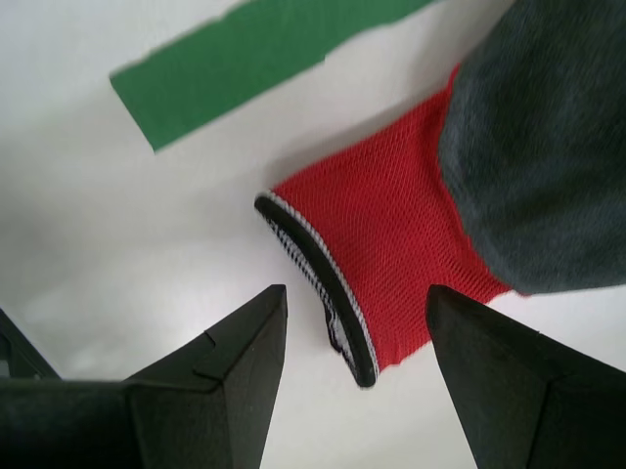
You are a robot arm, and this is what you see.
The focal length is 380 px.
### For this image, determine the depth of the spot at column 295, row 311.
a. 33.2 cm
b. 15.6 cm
b

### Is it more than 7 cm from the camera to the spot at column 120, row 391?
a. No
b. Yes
a

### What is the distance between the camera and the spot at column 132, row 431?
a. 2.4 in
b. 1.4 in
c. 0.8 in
b

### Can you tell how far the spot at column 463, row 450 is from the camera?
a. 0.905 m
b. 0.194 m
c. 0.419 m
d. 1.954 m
b

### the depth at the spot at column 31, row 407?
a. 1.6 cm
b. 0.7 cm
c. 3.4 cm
c

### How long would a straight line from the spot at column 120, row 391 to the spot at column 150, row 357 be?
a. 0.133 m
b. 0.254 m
a

